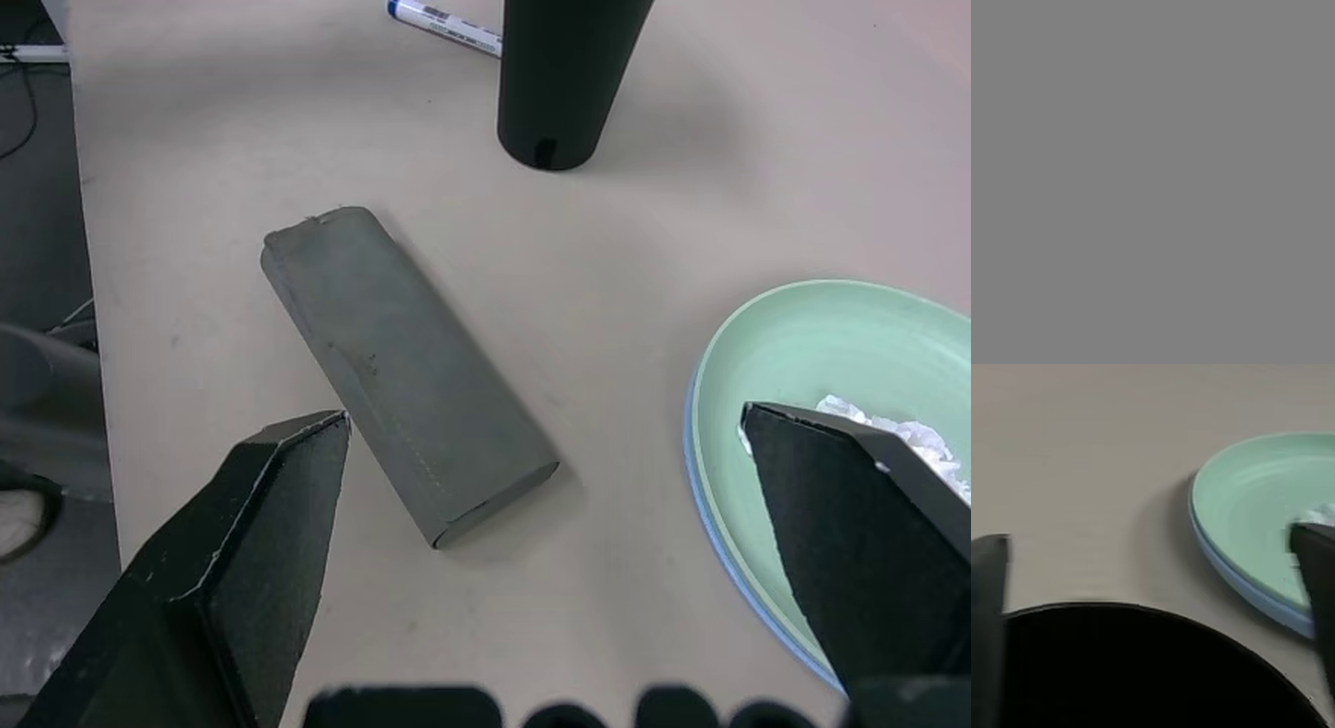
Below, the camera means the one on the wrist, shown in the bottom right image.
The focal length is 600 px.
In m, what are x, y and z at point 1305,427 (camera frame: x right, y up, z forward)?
(0.124, 0.097, 0.494)

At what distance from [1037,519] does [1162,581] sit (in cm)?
8.9

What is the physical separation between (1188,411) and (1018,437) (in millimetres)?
147

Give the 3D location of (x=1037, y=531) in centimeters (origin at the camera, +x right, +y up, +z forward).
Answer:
(-6.8, 0.8, 35.0)

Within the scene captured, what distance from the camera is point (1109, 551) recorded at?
1.124ft

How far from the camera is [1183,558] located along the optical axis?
1.126ft

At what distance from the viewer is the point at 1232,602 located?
1.047ft

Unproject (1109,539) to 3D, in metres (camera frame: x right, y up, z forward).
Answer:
(-0.025, 0.004, 0.351)

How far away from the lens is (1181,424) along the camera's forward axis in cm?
47.7

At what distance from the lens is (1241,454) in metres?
0.394

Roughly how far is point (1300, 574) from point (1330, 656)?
0.018 metres

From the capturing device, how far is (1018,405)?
47.9 cm

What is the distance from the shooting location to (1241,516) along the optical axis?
36.7 centimetres

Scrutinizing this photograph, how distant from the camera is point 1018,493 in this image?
1.241 feet

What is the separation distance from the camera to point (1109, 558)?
0.338 meters
